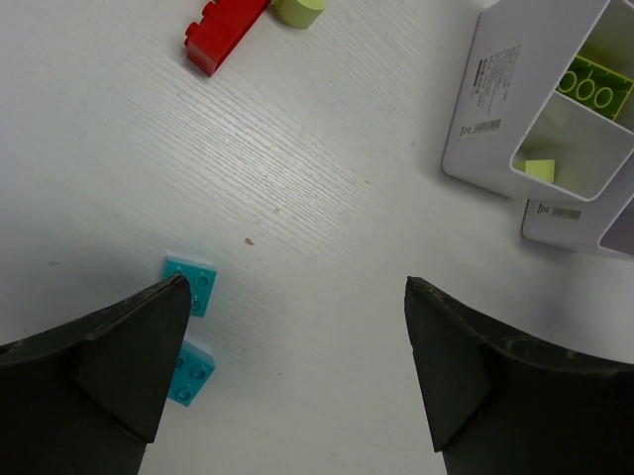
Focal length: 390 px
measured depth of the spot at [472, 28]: 320 millimetres
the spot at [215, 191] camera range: 263 millimetres
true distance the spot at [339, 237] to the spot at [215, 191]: 99 millimetres
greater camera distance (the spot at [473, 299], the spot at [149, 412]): The spot at [473, 299]
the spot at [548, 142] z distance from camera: 317 millimetres
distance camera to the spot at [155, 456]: 268 millimetres
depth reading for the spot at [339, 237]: 299 millimetres
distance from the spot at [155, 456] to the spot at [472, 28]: 411 millimetres
